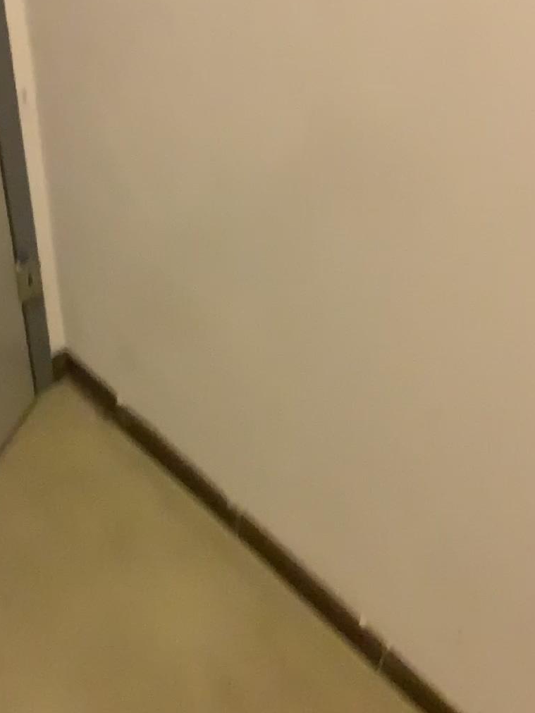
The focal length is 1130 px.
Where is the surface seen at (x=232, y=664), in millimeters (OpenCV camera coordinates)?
(-43, 373, 1383)

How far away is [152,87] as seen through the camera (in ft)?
3.67

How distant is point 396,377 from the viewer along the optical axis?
1075 millimetres

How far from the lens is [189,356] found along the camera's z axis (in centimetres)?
136

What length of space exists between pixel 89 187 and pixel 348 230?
0.43 m

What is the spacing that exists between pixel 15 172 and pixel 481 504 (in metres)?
0.69

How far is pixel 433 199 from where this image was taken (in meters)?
0.91

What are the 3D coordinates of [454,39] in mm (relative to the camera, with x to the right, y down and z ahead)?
(133, -225, 806)

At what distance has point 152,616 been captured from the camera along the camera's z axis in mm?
1423

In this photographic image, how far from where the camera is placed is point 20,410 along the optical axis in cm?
162

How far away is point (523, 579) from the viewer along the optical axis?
3.59 feet

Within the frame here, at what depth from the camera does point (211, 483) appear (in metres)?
1.49

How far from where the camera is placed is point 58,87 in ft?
4.10

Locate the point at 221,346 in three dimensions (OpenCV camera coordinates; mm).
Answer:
(-53, -11, 1293)
